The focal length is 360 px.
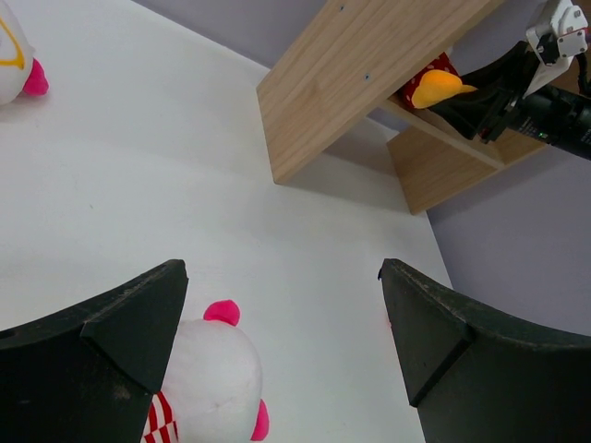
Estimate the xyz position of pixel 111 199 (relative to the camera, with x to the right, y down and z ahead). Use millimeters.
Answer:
(-202, -29, 388)

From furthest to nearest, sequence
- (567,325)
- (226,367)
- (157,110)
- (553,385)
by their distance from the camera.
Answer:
(567,325) > (157,110) > (226,367) > (553,385)

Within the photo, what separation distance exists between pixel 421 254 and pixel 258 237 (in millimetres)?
424

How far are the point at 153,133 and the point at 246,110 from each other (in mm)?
185

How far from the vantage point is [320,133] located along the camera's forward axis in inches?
19.64

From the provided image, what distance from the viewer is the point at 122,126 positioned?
434 mm

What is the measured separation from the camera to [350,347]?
52.2 centimetres

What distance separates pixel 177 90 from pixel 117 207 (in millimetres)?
218

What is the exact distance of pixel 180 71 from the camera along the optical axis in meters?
0.537

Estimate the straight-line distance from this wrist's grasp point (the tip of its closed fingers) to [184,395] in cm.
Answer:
20.0

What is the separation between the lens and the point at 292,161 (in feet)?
1.777

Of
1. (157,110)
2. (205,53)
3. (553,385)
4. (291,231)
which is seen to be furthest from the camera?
(205,53)

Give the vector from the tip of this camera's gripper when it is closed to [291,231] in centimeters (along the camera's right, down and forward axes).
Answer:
(-0.4, -1.0, 39.6)

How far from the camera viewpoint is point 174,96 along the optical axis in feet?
1.668

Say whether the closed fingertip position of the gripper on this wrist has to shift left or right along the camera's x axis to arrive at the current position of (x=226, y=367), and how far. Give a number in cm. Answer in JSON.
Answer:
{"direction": "left", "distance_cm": 5.5}

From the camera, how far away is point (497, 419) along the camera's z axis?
68 mm

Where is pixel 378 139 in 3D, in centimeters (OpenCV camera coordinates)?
(19.4, -21.0, 87.3)

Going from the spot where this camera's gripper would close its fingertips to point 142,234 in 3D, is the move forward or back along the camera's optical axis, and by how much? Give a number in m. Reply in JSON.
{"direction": "forward", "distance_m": 0.244}

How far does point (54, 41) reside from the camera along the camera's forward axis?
42.2cm

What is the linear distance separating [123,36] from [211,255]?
1.090 feet

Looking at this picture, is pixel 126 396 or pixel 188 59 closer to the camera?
pixel 126 396

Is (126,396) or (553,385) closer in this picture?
(553,385)

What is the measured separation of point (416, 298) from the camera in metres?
0.108

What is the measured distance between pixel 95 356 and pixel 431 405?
0.284 feet

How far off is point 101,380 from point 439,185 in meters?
0.785

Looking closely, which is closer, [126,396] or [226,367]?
[126,396]

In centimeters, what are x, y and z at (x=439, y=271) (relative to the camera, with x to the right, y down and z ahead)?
(30.8, 9.8, 78.7)
